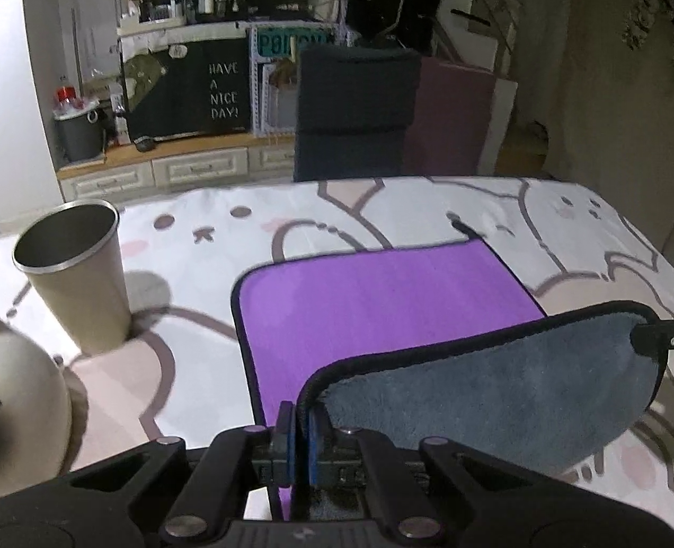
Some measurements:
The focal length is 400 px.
farthest of the surface at (x=277, y=96) and the metal cup	the surface at (x=277, y=96)
the surface at (x=174, y=257) ↔ the surface at (x=343, y=455) distance	12.9 inches
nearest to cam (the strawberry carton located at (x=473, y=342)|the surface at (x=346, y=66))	strawberry carton not found
